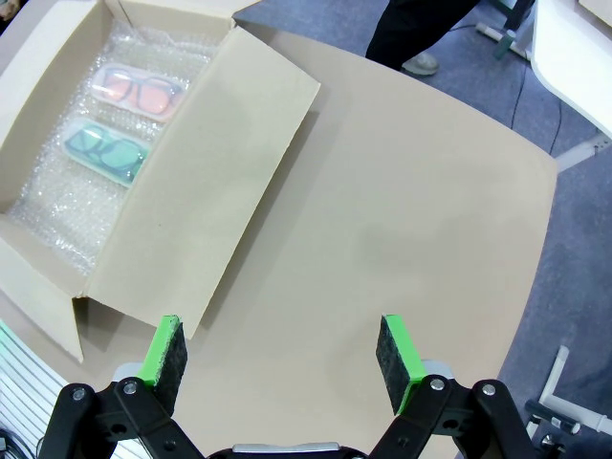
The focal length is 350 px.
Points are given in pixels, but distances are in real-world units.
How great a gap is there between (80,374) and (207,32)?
493mm

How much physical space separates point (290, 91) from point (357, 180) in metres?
0.134

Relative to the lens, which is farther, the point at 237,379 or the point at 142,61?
the point at 142,61

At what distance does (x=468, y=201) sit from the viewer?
41.0 centimetres

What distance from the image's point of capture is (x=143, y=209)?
321mm

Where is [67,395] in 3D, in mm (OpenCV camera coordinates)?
(-72, 48, 78)

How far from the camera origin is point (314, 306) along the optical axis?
39.2 cm

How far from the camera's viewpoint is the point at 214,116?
343 mm

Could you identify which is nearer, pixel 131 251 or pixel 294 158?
pixel 131 251

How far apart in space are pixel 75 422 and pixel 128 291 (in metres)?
0.279

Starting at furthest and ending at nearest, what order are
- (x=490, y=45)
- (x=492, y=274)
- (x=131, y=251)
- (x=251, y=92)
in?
(x=490, y=45) → (x=492, y=274) → (x=251, y=92) → (x=131, y=251)

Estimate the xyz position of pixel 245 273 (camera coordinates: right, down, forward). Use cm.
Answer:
(-7.2, 4.4, 39.9)

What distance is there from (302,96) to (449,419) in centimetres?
37.8

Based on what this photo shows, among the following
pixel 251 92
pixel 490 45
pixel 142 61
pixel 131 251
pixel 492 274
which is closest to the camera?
pixel 131 251

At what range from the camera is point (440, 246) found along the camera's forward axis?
401 mm

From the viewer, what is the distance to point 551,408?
105.5 centimetres

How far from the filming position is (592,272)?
50.30 inches

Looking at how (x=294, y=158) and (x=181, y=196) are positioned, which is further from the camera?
(x=294, y=158)

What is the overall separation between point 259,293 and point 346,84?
296 mm

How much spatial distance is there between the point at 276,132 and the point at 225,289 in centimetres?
19.1

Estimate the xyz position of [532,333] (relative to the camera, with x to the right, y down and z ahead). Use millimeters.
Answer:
(988, 427, 1245)

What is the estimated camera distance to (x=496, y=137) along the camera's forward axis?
42.5 cm

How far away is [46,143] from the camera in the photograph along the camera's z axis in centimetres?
41.1
